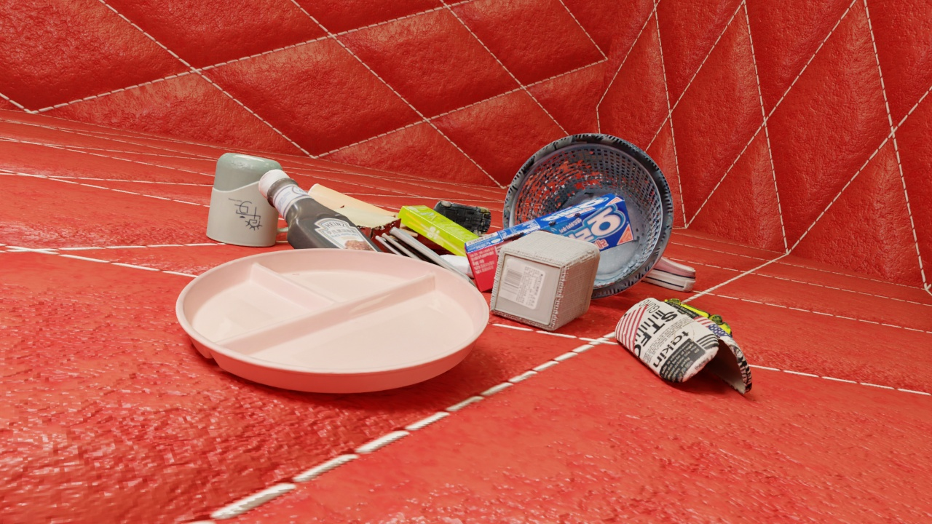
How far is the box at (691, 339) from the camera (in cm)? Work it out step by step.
Opposite edges: (620, 317), (751, 383)
Real size: about 14.4 cm
Apparent size = sqrt((751 - 620)^2 + (383 - 317)^2) = 147 px
Focal length: about 670 px
Distance from the camera = focal length * real size / apparent size = 670 * 14.4 / 147 = 65.6 cm
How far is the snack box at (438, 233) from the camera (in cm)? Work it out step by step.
Opposite edges: (398, 212), (465, 251)
Real size: about 11.9 cm
Apparent size = sqrt((465 - 398)^2 + (251 - 212)^2) = 78 px
Distance from the camera = focal length * real size / apparent size = 670 * 11.9 / 78 = 102.2 cm
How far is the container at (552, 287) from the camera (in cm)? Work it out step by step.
Opposite edges: (496, 269), (592, 291)
Real size: about 11.0 cm
Apparent size = sqrt((592 - 496)^2 + (291 - 269)^2) = 98 px
Distance from the camera = focal length * real size / apparent size = 670 * 11.0 / 98 = 75.2 cm
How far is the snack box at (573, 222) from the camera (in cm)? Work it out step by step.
Opposite edges: (471, 268), (627, 214)
Real size: about 20.9 cm
Apparent size = sqrt((627 - 471)^2 + (268 - 214)^2) = 165 px
Distance from the camera = focal length * real size / apparent size = 670 * 20.9 / 165 = 84.9 cm
